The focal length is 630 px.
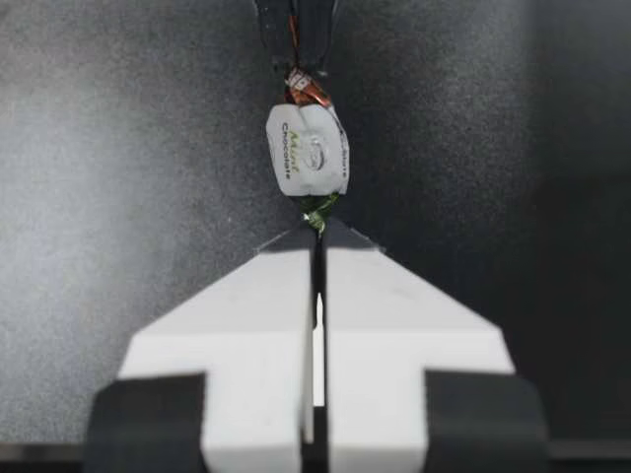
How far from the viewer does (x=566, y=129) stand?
1.167 feet

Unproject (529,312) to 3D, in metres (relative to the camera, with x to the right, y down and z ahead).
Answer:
(0.118, 0.037, 0.342)

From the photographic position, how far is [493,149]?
35.4 cm

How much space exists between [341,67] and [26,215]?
0.198 metres

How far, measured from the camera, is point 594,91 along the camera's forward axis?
0.359 meters

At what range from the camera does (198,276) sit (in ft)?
1.131

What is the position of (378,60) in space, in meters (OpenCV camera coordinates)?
(0.038, -0.107, 0.362)

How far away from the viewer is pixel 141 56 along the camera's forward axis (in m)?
0.364

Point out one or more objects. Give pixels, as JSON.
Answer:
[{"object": "candy", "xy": [308, 150]}]

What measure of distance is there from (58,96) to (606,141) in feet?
1.031

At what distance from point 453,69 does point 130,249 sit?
20.9 centimetres

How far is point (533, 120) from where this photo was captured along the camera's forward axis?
356 mm

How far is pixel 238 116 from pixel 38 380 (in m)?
0.182

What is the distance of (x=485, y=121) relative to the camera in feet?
1.169

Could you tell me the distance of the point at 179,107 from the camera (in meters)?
0.360
